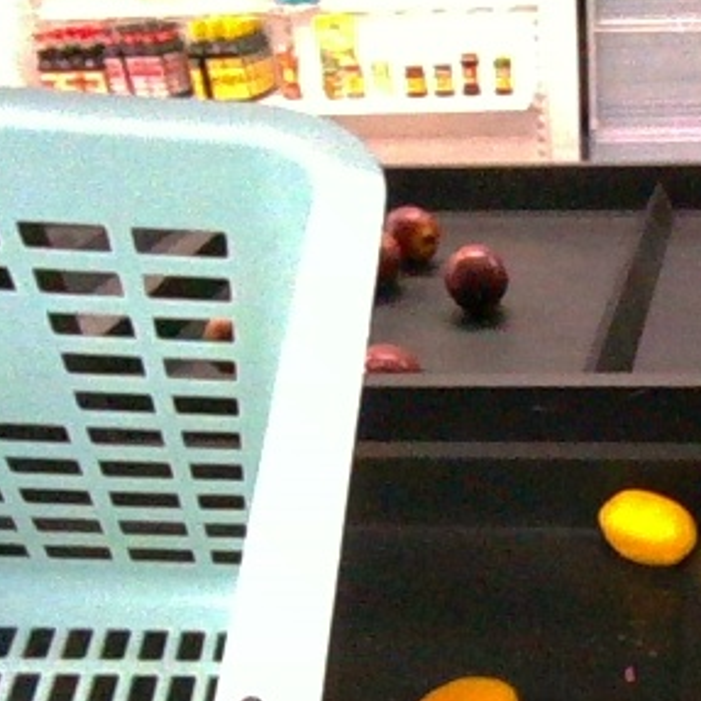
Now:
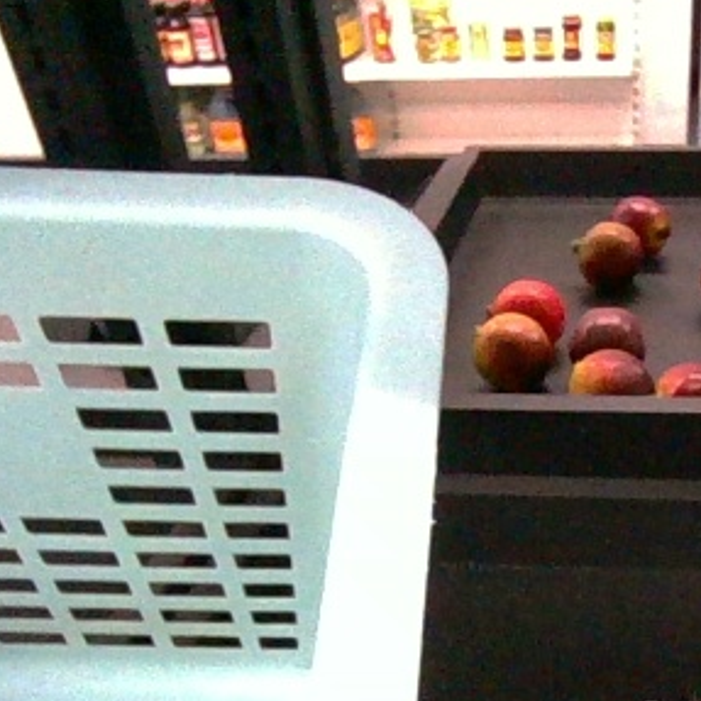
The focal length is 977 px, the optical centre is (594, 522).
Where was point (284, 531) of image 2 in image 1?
[236, 440]
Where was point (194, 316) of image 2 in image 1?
[158, 224]
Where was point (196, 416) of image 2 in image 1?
[158, 322]
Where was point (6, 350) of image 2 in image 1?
out of view
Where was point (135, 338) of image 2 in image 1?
[104, 244]
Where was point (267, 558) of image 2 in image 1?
[220, 468]
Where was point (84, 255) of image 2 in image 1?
[61, 164]
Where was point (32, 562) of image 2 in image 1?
out of view
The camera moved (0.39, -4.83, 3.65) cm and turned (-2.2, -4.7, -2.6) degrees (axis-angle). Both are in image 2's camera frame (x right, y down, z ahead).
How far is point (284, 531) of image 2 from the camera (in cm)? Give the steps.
In image 1: (236, 440)
Lens distortion: small
With the camera's turn undone = (236, 440) rotated by (2.2, 4.7, 2.6) degrees = (328, 391)
Shift in y = 391 − 531 = -140 px
Pixels from centre = 391 − 522 = -131 px
Depth = (focal length × move down − pixels from centre × move ahead) ÷ shift = (977 × (-4.83) − (-131) × 3.65) ÷ (-140) = (-4718.91 − (-478.15)) ÷ (-140) = -4240.76 ÷ (-140) = 30.3 cm
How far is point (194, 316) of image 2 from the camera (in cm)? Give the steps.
In image 1: (158, 224)
Lens distortion: small
With the camera's turn undone = (158, 224) rotated by (2.2, 4.7, 2.6) degrees = (260, 175)
Shift in y = 175 − 316 = -141 px
Pixels from centre = 175 − 522 = -347 px
Depth = (focal length × move down − pixels from centre × move ahead) ÷ shift = (977 × (-4.83) − (-347) × 3.65) ÷ (-141) = (-4718.91 − (-1266.55)) ÷ (-141) = -3452.36 ÷ (-141) = 24.5 cm
